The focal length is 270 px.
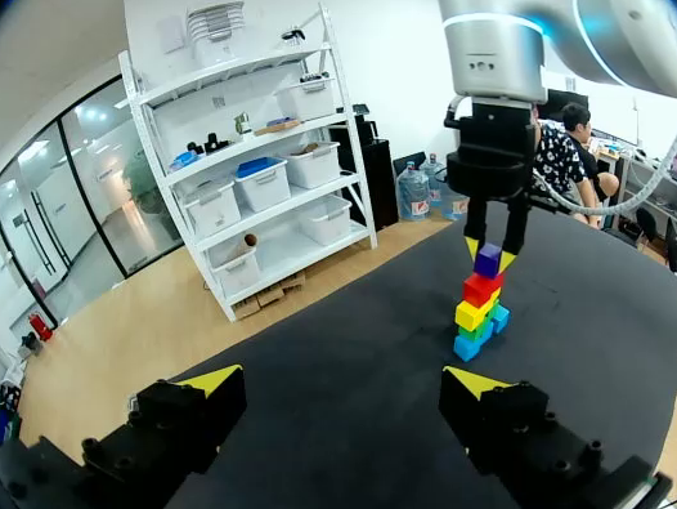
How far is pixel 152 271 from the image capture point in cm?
240.1

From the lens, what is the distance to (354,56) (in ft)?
5.582

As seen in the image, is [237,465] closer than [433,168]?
Yes

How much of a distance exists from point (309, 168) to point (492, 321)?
1348 millimetres

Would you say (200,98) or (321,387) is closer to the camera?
(321,387)

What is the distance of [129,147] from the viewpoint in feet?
6.388

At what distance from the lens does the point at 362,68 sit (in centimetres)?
177.7

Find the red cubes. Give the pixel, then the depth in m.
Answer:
(480, 288), 0.304 m

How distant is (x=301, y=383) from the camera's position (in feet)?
1.222

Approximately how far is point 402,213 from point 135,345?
7.712 ft

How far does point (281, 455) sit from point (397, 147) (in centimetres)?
234.4

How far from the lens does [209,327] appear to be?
157.3 centimetres

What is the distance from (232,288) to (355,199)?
100.5 cm

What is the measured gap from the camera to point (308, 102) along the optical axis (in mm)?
1315

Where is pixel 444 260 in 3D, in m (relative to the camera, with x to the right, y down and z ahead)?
(0.225, 0.012, 0.545)

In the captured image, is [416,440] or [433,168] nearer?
[416,440]

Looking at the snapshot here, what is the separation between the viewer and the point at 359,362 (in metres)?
0.386

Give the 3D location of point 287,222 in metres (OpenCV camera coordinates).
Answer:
(-0.378, -0.242, 1.991)

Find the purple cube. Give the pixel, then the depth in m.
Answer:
(488, 262), 0.286 m
